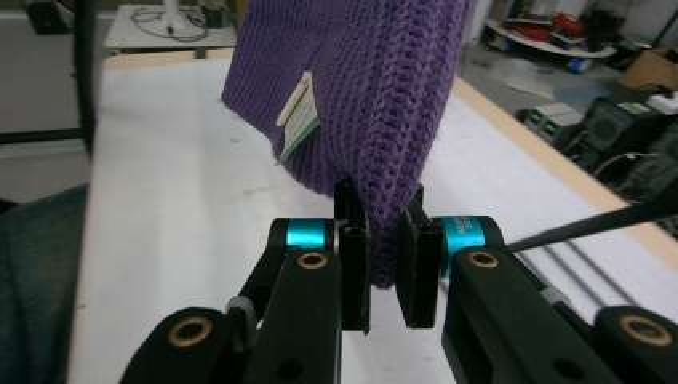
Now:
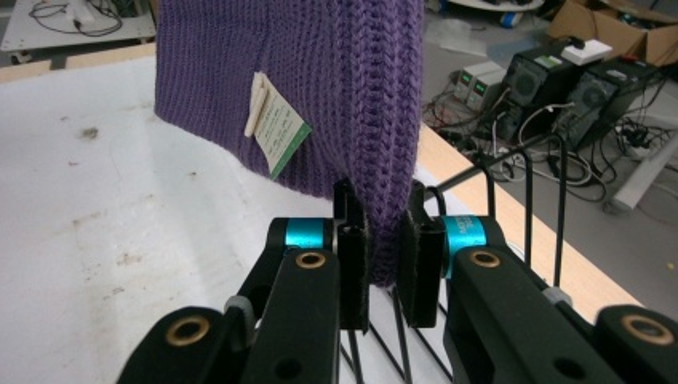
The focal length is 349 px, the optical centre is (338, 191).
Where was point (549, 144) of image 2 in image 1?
[623, 193]
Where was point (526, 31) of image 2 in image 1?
[596, 78]
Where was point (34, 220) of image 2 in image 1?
[209, 185]
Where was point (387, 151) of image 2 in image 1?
moved
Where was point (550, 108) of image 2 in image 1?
[631, 155]
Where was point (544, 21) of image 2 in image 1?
[615, 70]
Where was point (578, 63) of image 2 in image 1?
[666, 112]
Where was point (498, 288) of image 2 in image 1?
on the gripper
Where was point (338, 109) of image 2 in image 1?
moved
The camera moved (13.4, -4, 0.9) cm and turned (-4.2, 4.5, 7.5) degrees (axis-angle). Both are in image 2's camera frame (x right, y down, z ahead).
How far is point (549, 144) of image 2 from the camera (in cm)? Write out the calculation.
In image 1: (623, 193)
Lens distortion: small
With the camera's turn undone = (623, 193) rotated by (4.2, -4.5, -7.5) degrees = (578, 134)
Shift in x = 578 - 549 = 29 px
Pixels from centre = 578 - 338 = 240 px
Depth = (focal length · move right - pixels from centre · move ahead) / shift = (349 · 13.4 - 240 · 0.9) / 29 = (4676.6 - 216) / 29 = 4460.6 / 29 = 153.8 cm
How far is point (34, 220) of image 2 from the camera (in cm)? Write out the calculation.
In image 1: (209, 185)
Lens distortion: small
With the camera's turn undone = (209, 185) rotated by (4.2, -4.5, -7.5) degrees = (175, 178)
Shift in x = 175 - 34 = 141 px
Pixels from centre = 175 - 338 = -163 px
Depth = (focal length · move right - pixels from centre · move ahead) / shift = (349 · 13.4 - (-163) · 0.9) / 141 = (4676.6 - (-146.7)) / 141 = 4823.3 / 141 = 34.2 cm
